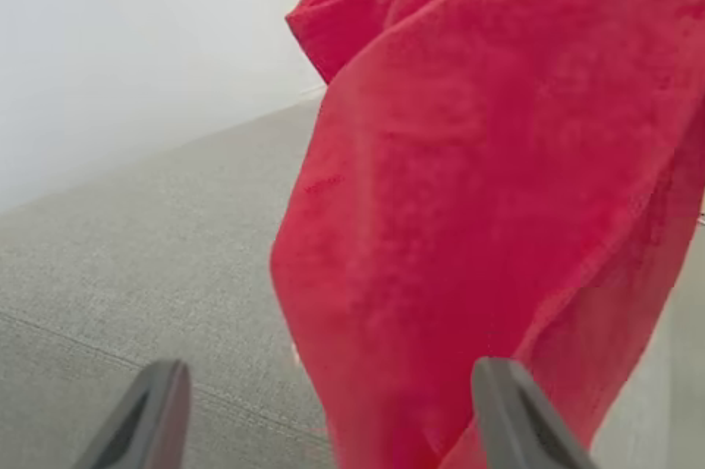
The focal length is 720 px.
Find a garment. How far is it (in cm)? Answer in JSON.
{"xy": [531, 22], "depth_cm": 17.4}
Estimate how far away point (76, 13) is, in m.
0.822
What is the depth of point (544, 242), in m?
0.174
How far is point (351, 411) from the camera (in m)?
0.199
